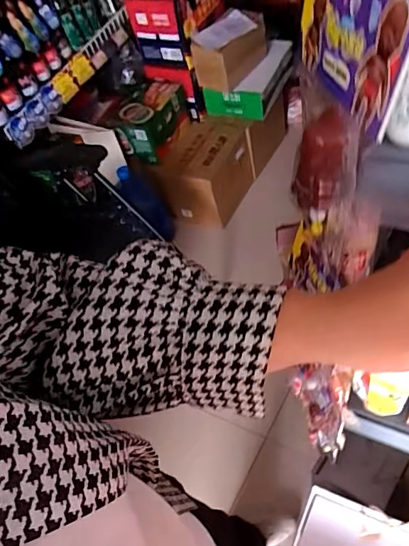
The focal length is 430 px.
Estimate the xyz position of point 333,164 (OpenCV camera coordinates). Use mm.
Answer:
(92, -69, 329)

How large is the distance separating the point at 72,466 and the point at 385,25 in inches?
10.86

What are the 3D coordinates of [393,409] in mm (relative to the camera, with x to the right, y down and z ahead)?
(307, 228, 655)

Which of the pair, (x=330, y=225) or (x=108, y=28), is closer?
(x=330, y=225)

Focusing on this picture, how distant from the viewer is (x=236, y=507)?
1252 mm

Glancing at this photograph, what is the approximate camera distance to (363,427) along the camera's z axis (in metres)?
0.669

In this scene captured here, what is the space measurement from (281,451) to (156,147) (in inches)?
52.44

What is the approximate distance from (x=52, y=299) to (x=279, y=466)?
46.87 inches

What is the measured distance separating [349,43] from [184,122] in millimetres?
1819

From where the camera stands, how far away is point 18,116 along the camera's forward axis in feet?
5.937

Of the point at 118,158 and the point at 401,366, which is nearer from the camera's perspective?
the point at 401,366

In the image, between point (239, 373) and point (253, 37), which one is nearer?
point (239, 373)

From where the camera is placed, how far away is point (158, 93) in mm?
2029

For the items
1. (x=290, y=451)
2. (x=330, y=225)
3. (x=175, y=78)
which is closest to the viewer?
(x=330, y=225)

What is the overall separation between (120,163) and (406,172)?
1660 millimetres

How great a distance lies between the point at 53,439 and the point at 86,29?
7.004ft

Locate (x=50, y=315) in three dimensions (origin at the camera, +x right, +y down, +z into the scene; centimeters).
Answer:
(-10.0, 3.3, 28.9)

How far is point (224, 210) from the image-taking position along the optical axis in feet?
7.085

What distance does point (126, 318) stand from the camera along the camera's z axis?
284 mm

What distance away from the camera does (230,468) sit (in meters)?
1.368

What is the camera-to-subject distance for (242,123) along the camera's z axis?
1971mm

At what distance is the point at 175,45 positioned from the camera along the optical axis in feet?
6.566

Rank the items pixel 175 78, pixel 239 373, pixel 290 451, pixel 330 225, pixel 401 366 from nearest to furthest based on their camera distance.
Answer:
1. pixel 401 366
2. pixel 239 373
3. pixel 330 225
4. pixel 290 451
5. pixel 175 78
